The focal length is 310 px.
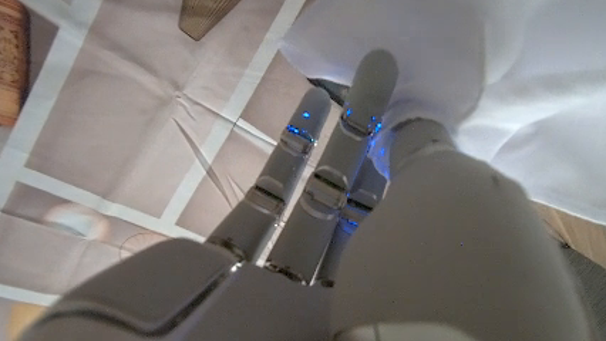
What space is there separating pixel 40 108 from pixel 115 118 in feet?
0.196

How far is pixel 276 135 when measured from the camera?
0.412 m

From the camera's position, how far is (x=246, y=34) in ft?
1.205

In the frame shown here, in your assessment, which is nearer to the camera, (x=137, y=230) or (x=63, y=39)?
(x=63, y=39)

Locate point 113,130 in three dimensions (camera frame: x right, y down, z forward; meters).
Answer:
(-0.196, -0.036, 0.360)

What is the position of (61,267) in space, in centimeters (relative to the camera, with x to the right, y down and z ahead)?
(-27.8, 10.8, 39.0)

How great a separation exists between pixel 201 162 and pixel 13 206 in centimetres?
18.6

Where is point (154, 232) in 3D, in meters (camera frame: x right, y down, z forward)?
(-0.181, 0.073, 0.405)

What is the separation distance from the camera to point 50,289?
1.292 feet

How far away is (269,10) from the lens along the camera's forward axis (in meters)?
0.367

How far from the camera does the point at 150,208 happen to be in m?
0.396

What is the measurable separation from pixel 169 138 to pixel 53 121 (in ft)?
0.332

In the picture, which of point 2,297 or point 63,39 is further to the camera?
point 2,297

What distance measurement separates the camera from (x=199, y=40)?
0.356m

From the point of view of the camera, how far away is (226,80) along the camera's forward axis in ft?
1.230

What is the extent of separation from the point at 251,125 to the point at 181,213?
5.28 inches

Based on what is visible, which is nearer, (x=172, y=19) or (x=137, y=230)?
(x=172, y=19)

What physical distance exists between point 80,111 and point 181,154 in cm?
9.6

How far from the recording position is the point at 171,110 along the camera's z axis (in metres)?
0.369

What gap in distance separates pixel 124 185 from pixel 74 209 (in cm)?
5.6

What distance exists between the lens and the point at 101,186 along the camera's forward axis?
37.4 cm
